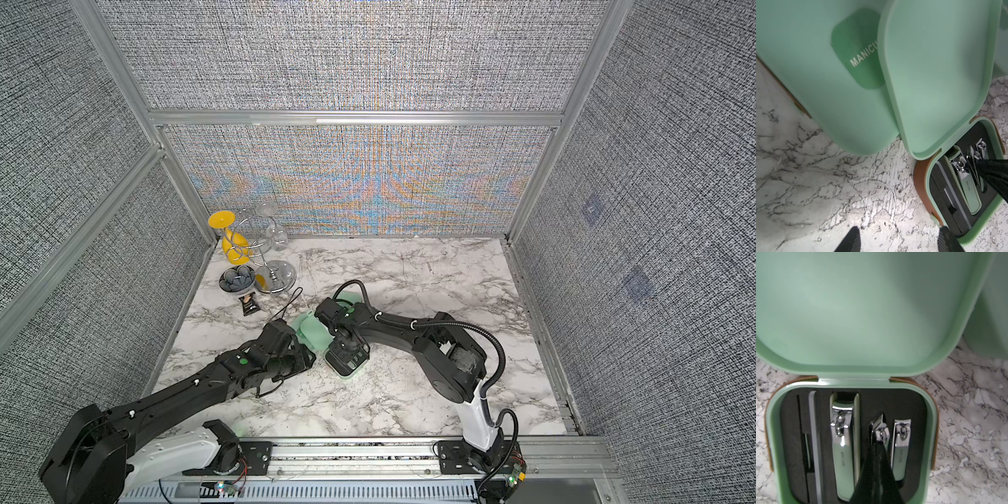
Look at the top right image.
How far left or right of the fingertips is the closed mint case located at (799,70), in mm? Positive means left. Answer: 50
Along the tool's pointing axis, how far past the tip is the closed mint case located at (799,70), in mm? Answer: 30
